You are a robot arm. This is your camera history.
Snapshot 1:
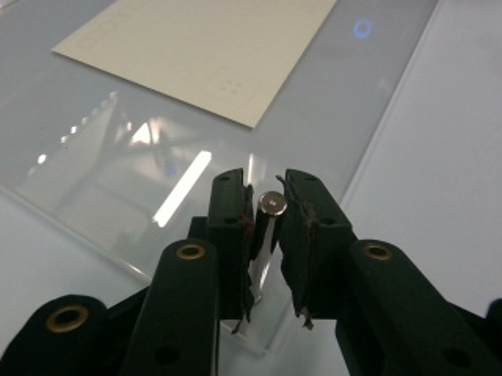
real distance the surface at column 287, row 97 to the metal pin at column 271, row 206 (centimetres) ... 11.6
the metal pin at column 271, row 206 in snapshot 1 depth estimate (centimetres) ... 9.1
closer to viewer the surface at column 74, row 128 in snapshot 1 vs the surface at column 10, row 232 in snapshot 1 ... surface at column 10, row 232 in snapshot 1
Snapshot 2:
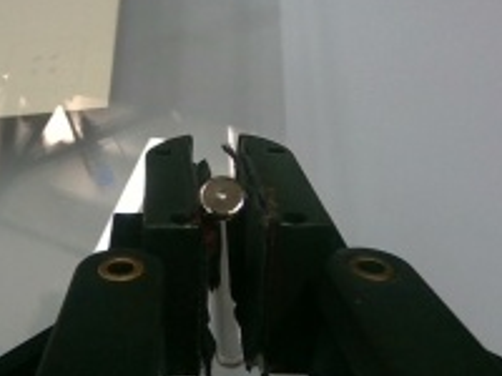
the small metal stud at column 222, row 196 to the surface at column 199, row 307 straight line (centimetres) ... 2.0
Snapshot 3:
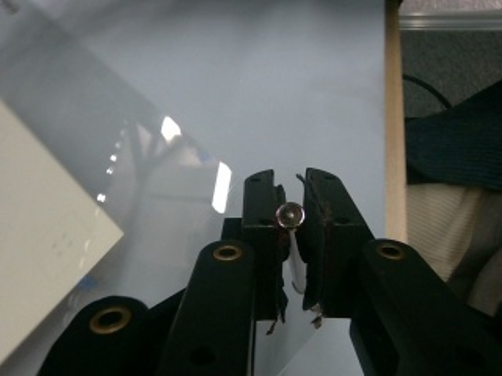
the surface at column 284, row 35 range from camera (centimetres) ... 25.8
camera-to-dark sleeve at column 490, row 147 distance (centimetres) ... 24.2
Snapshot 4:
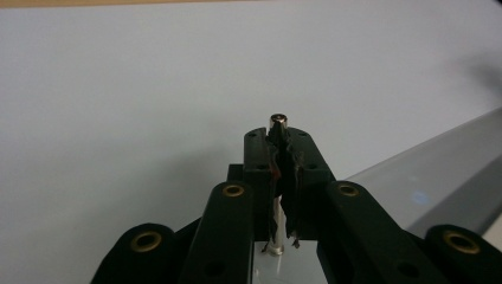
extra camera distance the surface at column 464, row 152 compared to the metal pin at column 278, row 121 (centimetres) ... 10.4
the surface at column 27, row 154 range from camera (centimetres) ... 12.0
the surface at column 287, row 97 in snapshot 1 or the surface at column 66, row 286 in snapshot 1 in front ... surface at column 66, row 286 in snapshot 1
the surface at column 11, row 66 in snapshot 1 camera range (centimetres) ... 19.4
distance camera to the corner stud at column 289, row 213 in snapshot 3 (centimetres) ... 8.8
